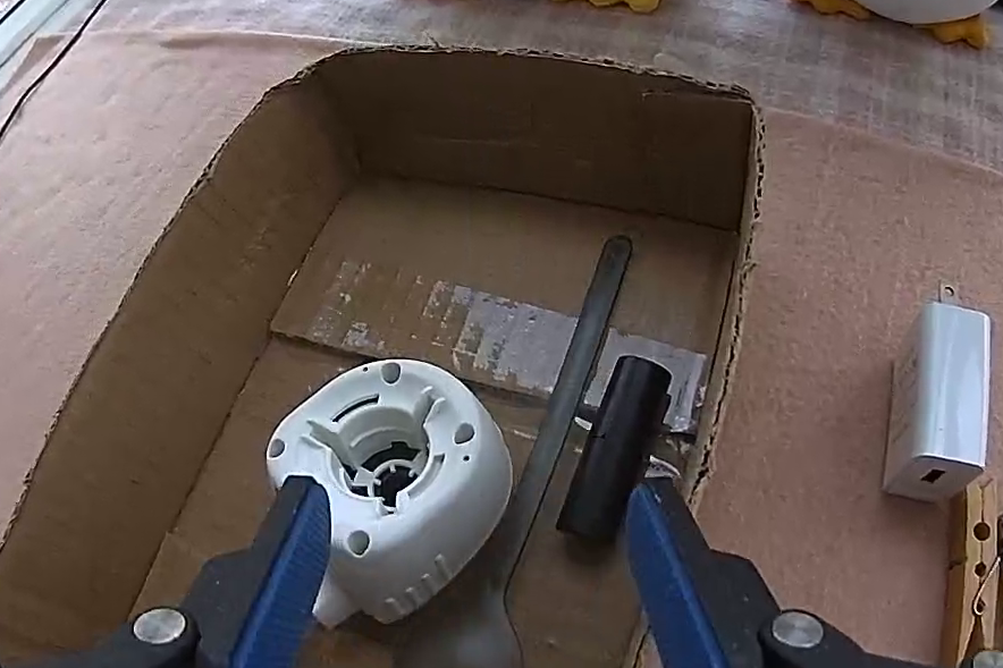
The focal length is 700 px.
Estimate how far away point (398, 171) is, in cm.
27.6
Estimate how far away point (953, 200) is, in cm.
21.9
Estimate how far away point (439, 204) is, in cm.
26.5
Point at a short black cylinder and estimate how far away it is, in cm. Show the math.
Position in the image: (614, 459)
Opposite edges: (580, 545), (649, 360)
Apparent span = sqrt((649 - 580)^2 + (545 - 360)^2) = 197 px
True span: about 5.5 cm
Depth = focal length * true span / apparent span = 700 * 5.5 / 197 = 19.5 cm
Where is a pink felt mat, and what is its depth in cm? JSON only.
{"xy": [983, 229], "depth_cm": 21.0}
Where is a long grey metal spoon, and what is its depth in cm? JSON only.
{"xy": [531, 495], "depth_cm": 19.6}
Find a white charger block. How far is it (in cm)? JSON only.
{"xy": [940, 404], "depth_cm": 15.4}
